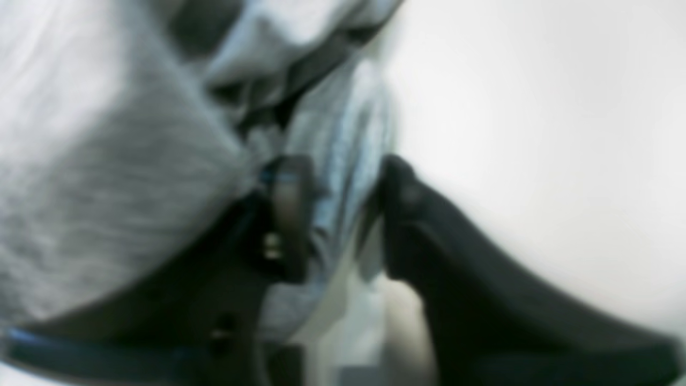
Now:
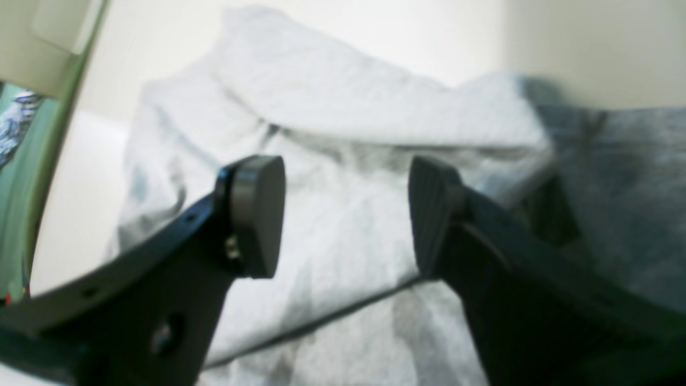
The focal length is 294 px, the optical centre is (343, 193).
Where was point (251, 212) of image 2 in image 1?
on the gripper
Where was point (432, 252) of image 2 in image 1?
on the gripper
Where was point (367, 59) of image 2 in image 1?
out of view
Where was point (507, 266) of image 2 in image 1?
on the gripper
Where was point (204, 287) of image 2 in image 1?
on the gripper
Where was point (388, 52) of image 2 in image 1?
out of view
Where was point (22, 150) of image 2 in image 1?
out of view
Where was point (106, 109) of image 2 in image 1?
out of view
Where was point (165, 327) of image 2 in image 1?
on the gripper
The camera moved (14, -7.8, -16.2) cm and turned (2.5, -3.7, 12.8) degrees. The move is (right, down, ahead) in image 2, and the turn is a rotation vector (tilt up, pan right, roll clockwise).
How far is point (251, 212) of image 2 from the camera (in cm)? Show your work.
Match in image 1: it moves with the camera, so can't triangulate
Estimated depth ≈ 8.2 cm
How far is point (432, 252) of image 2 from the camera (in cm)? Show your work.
Match in image 1: it moves with the camera, so can't triangulate
Estimated depth ≈ 9.0 cm
